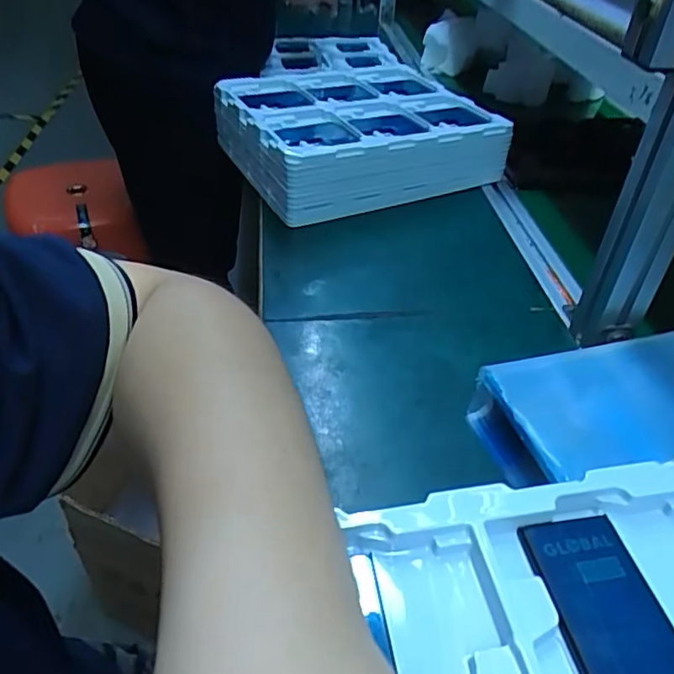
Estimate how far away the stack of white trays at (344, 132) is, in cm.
84.5
